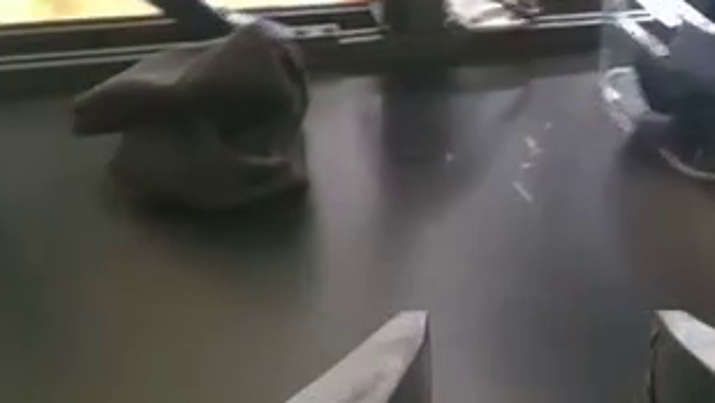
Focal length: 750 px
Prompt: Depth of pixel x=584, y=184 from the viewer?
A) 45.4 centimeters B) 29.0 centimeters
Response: A

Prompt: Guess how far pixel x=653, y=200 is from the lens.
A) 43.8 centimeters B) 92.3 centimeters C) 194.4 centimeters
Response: A

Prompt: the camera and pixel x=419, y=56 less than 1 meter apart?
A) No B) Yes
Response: B

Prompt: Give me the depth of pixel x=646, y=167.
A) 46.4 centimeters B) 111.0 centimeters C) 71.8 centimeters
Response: A

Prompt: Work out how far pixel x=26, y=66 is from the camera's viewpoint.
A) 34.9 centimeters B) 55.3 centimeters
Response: B

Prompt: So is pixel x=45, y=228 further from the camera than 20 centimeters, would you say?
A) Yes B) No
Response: A

